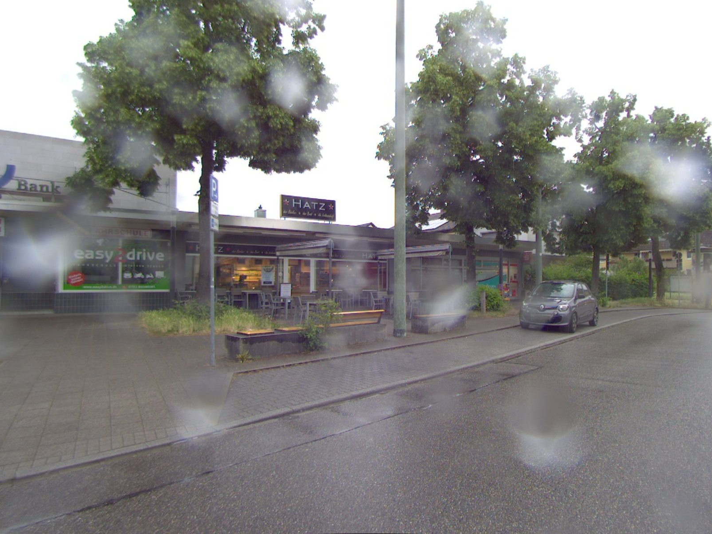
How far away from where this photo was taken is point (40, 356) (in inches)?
327

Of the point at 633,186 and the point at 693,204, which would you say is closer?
the point at 633,186

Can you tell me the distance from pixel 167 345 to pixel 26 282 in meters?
12.2

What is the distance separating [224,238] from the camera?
1995cm

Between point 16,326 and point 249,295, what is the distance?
9.18 m

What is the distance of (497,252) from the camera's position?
78.9ft

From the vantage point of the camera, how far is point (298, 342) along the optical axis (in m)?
9.03

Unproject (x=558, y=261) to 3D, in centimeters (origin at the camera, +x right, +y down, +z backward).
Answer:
(1578, -39, -3350)

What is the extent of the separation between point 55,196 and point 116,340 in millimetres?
8658

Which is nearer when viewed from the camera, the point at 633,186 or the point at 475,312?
the point at 475,312

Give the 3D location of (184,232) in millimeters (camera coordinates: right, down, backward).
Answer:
(-7312, -1443, -19098)

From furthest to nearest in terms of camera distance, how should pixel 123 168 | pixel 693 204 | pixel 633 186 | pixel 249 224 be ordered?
pixel 693 204, pixel 633 186, pixel 249 224, pixel 123 168

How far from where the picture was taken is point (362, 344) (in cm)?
983

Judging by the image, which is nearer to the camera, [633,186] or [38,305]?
[38,305]

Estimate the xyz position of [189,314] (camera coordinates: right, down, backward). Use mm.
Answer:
(-4915, 1354, -13182)

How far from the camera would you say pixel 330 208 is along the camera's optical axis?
2138 centimetres

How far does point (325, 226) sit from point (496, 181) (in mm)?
7995

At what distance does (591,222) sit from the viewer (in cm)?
2360

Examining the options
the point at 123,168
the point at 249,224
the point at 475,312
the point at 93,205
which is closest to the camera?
the point at 123,168

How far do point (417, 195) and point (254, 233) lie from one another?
786 centimetres

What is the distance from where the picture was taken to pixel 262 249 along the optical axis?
20.8 meters

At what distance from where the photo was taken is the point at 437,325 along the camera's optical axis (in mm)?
12521

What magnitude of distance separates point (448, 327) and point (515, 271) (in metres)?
19.0
